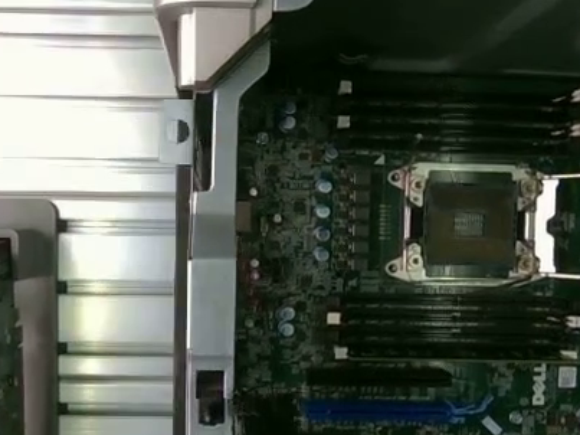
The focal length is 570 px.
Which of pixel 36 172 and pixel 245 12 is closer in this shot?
pixel 245 12

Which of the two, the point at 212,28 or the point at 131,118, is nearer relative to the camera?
the point at 212,28

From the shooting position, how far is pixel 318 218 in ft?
1.153

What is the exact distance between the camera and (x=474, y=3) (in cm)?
24.2

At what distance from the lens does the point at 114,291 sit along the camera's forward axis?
355 millimetres

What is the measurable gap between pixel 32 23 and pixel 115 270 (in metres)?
0.166

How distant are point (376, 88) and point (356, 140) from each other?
33mm

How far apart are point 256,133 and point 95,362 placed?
0.179 metres

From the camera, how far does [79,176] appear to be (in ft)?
1.160

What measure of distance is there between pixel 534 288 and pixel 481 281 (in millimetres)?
35

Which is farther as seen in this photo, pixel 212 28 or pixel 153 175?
pixel 153 175

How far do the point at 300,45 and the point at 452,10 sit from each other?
85mm

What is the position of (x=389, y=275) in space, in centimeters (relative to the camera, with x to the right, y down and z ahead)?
(6.0, 3.6, 35.6)

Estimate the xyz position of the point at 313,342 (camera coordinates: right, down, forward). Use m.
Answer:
(0.014, 0.077, 0.350)

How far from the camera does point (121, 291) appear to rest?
355 mm

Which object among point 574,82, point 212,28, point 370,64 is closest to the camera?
point 212,28

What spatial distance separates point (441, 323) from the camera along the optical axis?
358mm

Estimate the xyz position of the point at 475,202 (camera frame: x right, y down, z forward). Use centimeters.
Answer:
(11.3, -0.9, 36.3)

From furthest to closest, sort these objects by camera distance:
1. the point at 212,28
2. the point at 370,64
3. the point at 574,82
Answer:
the point at 574,82
the point at 370,64
the point at 212,28

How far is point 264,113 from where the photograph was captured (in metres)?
0.349

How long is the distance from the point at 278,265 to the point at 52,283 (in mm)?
145

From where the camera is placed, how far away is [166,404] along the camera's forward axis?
0.357 metres

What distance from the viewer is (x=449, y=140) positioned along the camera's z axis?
0.362 m
